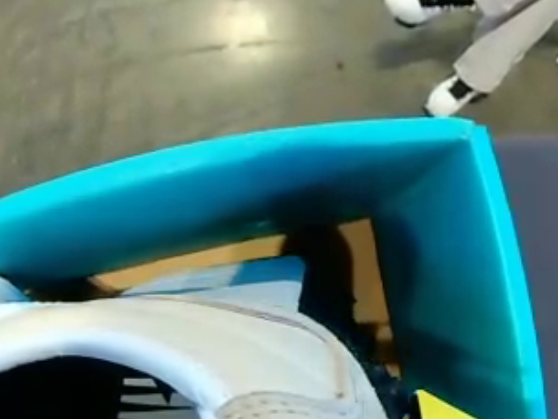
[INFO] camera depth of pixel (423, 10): 32.7in
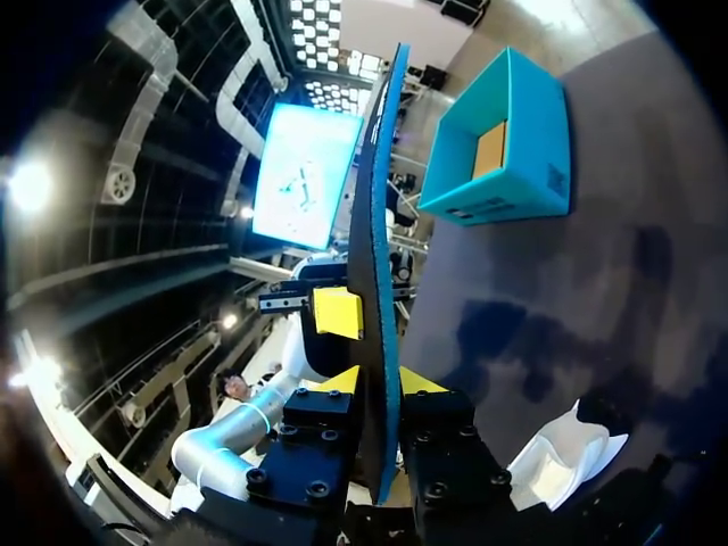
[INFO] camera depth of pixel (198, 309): 184.1in
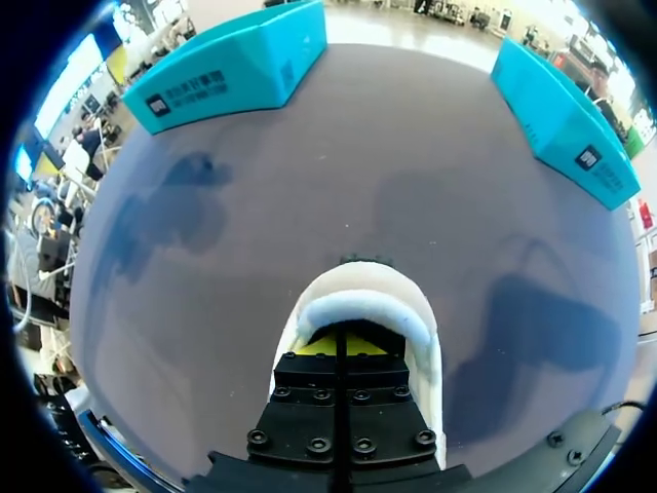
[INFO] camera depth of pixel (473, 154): 8.7in
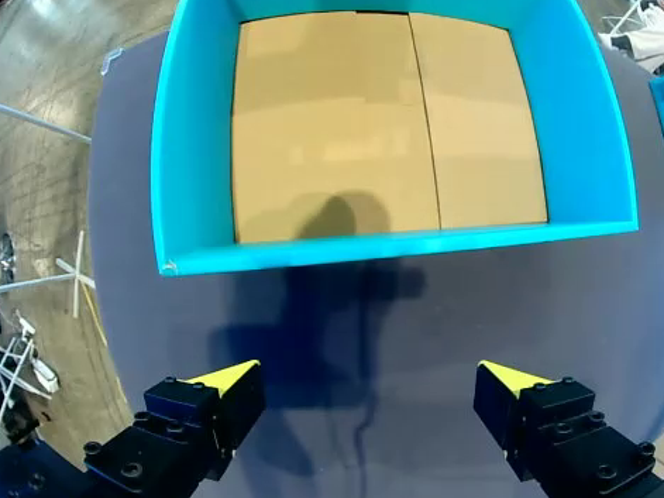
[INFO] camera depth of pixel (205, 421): 2.6in
